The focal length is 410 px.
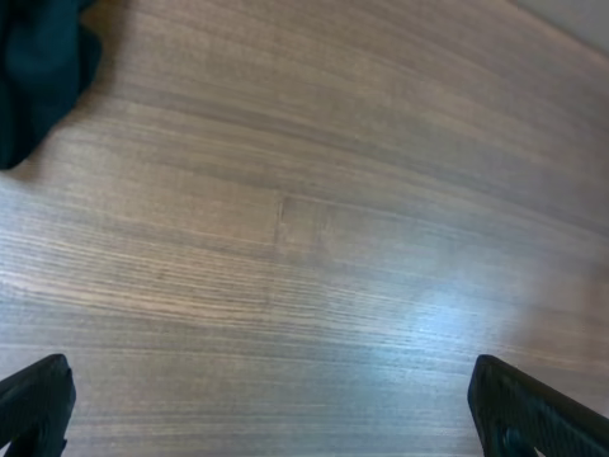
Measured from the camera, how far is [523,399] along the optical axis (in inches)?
3.08

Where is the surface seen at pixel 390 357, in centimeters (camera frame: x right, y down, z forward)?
(6.7, 10.3, 33.3)

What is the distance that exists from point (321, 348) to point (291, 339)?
0.085ft

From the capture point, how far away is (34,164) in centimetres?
23.8

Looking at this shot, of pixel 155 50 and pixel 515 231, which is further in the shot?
pixel 515 231

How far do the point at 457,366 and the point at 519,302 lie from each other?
0.099m

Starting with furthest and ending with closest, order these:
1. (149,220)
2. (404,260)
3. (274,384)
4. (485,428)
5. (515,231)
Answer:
(515,231)
(404,260)
(274,384)
(149,220)
(485,428)

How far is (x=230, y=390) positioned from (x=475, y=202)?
0.918 feet

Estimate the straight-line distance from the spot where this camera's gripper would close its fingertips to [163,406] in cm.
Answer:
19.4

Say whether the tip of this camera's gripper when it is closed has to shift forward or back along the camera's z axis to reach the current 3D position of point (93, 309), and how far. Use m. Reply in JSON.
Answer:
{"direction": "forward", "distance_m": 0.147}

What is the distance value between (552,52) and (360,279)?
14.82 inches

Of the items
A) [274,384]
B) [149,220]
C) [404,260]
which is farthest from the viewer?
[404,260]

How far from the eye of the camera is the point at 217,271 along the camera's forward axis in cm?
28.0

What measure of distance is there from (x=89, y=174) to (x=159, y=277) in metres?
0.079

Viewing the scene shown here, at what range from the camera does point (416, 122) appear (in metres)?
0.382

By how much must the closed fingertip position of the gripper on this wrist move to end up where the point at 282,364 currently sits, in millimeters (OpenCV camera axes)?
(-8, 63, 197)

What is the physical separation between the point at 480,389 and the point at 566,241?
431 mm

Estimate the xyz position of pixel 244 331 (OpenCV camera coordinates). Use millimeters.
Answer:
(-42, 72, 283)

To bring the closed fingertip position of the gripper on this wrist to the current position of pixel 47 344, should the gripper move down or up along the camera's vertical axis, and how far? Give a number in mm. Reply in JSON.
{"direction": "down", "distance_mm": 34}

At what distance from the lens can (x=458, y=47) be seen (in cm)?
42.1

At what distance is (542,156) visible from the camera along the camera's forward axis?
0.455 meters

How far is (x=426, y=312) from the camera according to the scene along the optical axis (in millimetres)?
356

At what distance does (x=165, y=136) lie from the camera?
0.907 feet

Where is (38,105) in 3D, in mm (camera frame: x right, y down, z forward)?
(-151, -70, 222)

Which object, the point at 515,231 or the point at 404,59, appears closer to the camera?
the point at 404,59

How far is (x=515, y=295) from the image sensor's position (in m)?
0.407

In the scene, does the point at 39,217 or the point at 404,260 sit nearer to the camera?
the point at 39,217
